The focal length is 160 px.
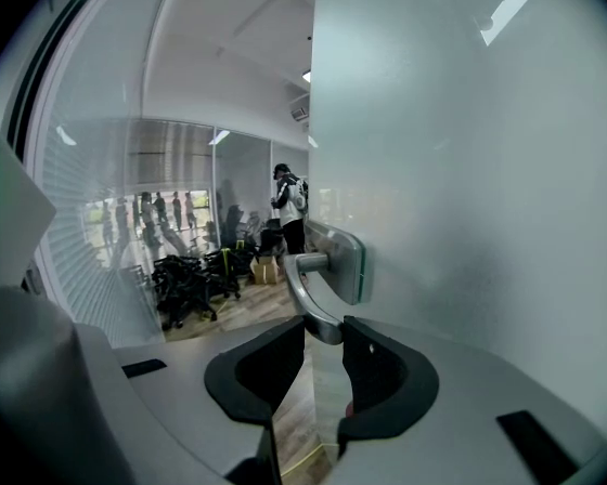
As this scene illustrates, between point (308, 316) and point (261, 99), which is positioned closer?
point (308, 316)

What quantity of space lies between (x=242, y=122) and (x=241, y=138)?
0.28m

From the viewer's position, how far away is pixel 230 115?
89.42 inches

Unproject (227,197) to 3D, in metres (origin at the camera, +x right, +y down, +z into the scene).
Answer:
(-1.327, -0.766, 2.658)

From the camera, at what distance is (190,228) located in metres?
2.24

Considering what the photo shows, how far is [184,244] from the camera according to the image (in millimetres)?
2214

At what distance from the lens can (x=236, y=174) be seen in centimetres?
271.0

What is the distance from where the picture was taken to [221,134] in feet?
7.61

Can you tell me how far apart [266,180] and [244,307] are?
2508 millimetres

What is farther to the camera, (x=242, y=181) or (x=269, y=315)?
(x=242, y=181)

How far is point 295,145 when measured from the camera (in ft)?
11.18

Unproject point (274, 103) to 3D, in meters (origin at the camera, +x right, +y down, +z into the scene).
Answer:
(-0.643, -2.834, 2.719)

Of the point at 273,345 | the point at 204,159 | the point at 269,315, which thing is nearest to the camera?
the point at 273,345

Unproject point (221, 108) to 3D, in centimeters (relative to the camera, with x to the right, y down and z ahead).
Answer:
(-141.2, -220.4, 212.8)

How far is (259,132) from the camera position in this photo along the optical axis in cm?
275.1

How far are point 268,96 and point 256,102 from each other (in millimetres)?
321

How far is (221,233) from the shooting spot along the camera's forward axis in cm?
265.6

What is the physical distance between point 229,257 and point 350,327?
2110 mm

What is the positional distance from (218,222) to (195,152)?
118.4cm

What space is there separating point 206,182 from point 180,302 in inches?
73.03

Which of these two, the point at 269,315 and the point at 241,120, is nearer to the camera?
the point at 269,315

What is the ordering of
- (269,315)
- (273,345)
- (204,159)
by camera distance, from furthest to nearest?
(204,159) > (269,315) > (273,345)

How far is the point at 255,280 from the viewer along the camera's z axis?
6.842ft
